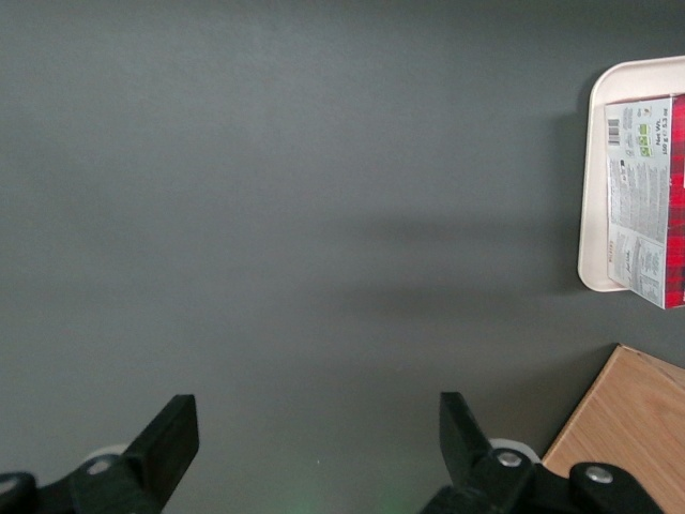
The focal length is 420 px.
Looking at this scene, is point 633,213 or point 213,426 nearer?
point 633,213

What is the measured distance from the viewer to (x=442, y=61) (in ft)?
1.48

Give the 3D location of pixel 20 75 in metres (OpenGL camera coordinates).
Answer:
(-0.361, 0.208, -0.460)

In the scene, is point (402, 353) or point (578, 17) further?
point (402, 353)

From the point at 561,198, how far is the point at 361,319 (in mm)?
287

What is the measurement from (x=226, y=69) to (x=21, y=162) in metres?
0.27

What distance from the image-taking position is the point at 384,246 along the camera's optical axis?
1.691 feet

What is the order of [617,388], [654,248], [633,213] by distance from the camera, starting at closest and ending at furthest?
[654,248] → [633,213] → [617,388]

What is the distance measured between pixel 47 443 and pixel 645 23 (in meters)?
0.94

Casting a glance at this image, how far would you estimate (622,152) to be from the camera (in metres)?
0.45

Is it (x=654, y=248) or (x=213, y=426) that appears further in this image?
(x=213, y=426)

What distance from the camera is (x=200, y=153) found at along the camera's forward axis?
19.04 inches

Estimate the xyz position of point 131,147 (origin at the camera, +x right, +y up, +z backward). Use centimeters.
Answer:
(-25.1, 13.5, -48.2)

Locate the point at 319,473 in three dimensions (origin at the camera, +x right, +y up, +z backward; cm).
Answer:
(-3.9, -31.9, -62.4)

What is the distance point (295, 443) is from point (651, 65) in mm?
647

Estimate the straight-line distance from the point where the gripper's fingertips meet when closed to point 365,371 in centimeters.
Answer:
41.9

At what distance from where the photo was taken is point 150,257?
0.52m

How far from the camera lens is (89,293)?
54.0cm

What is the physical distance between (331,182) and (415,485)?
1.548ft

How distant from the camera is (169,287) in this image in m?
0.54

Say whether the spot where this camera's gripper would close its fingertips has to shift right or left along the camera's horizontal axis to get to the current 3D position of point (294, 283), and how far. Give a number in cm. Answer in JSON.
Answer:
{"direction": "left", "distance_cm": 5.3}

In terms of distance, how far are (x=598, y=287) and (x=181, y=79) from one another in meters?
0.56

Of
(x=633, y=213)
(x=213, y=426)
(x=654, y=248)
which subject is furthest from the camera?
(x=213, y=426)

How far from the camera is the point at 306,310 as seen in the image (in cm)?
54.2

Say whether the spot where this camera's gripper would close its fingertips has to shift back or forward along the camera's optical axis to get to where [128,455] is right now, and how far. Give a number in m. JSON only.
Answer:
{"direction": "back", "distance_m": 0.051}

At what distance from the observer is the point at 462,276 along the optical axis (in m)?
0.53

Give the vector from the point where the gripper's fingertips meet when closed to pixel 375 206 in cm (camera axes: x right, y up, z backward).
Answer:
(4.8, 12.0, -33.7)
